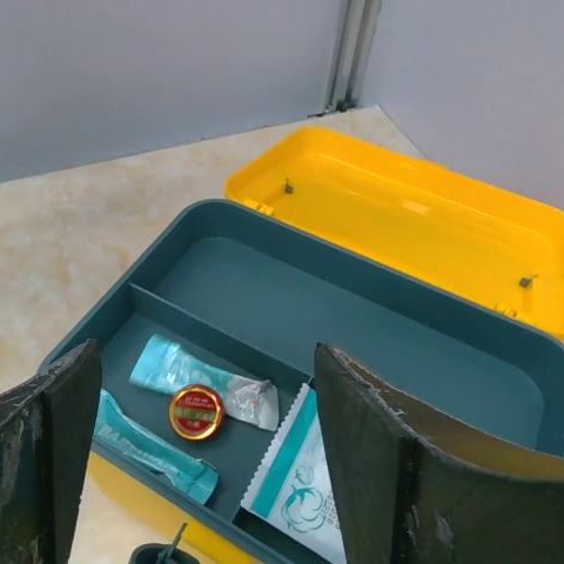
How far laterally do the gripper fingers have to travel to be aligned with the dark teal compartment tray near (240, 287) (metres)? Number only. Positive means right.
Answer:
0.015
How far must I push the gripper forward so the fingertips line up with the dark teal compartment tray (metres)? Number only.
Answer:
0.105
